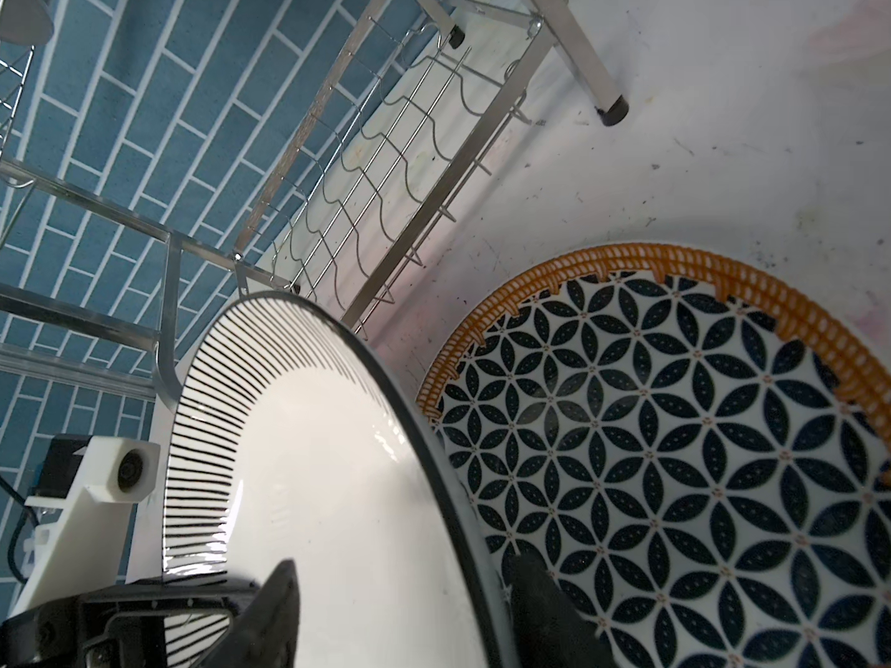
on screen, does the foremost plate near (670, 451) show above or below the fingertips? above
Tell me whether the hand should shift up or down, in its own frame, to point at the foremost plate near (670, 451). down
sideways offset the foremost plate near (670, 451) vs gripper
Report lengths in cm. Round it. 12cm right
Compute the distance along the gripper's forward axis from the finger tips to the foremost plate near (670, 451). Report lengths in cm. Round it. 8cm
